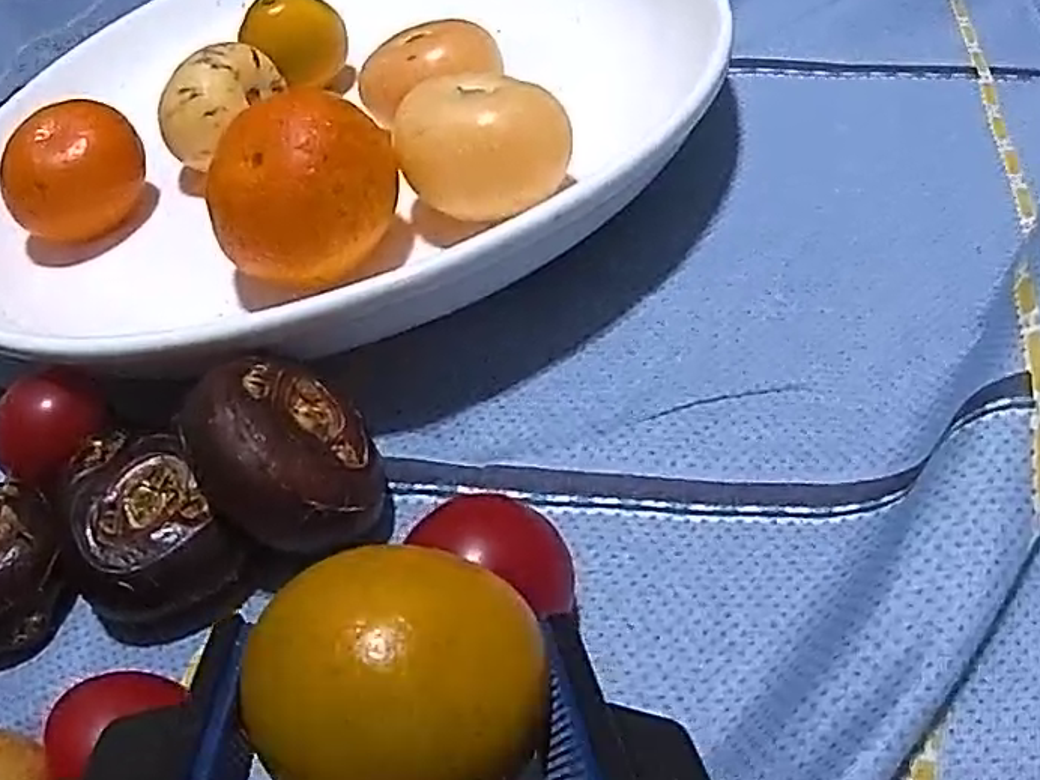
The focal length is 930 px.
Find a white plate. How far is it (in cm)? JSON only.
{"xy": [597, 9], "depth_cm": 28.5}
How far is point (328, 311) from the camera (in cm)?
17.5
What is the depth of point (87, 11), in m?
0.503
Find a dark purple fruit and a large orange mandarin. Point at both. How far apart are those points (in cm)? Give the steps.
Dark purple fruit: pixel (287, 463), depth ≈ 16.4 cm
Large orange mandarin: pixel (304, 185), depth ≈ 20.0 cm
Offset in the image plane ≈ 5.9 cm
Depth offset = 20.0 - 16.4 = 3.6 cm
Total distance = √(offset in the image plane² + depth offset²) = √(5.9² + 3.6²) = 6.9 cm
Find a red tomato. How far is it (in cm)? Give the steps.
Location: (496, 532)
Edge pixels: (437, 506), (575, 584)
Apparent size = √((575 - 437)² + (584 - 506)²) = 159 px
True size ≈ 2.5 cm
Depth = focal length × true size / apparent size = 930 × 2.5 / 159 = 14.6 cm
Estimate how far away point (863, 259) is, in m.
0.197
